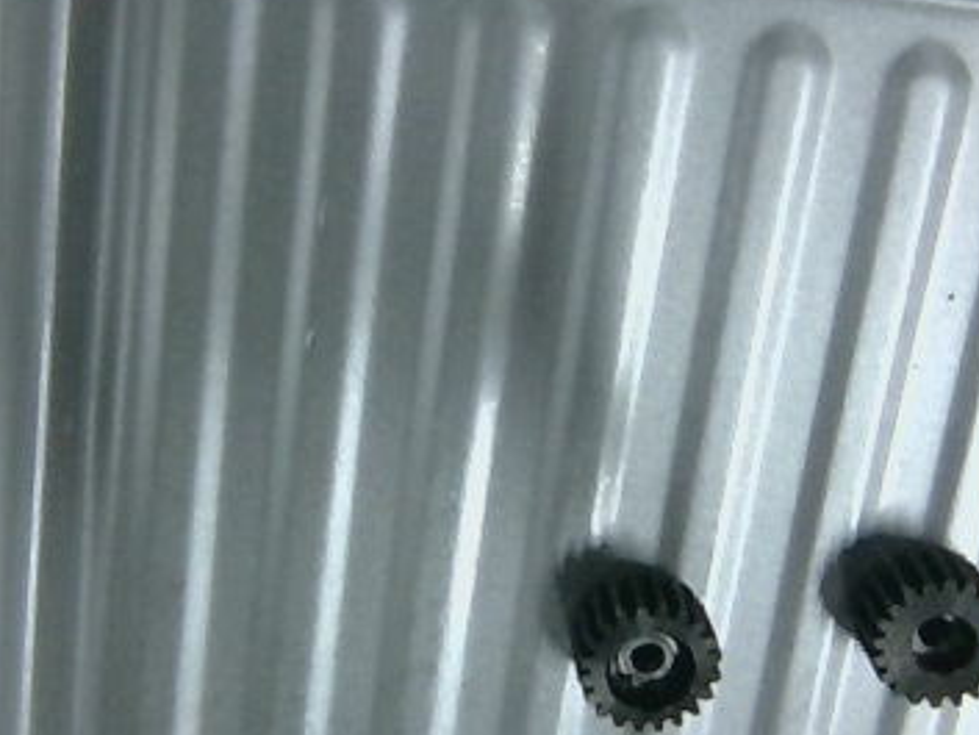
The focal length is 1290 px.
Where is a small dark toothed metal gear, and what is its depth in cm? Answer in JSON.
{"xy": [930, 619], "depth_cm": 19.6}
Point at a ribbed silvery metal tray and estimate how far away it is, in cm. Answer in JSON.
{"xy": [492, 170], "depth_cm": 18.5}
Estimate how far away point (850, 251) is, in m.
0.189
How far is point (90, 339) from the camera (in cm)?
18.8
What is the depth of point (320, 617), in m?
0.200
